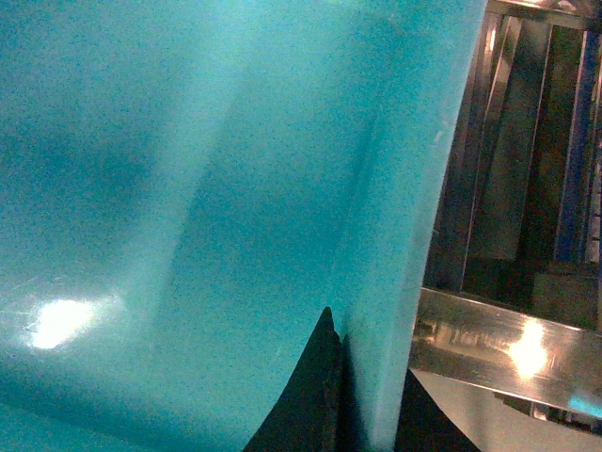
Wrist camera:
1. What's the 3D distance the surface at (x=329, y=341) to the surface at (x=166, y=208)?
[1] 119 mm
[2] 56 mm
[1]
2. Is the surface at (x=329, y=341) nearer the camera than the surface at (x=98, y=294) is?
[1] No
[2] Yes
[2]
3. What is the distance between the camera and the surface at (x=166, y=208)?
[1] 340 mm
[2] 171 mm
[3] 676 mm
[2]
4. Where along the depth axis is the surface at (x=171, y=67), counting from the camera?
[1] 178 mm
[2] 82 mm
[1]
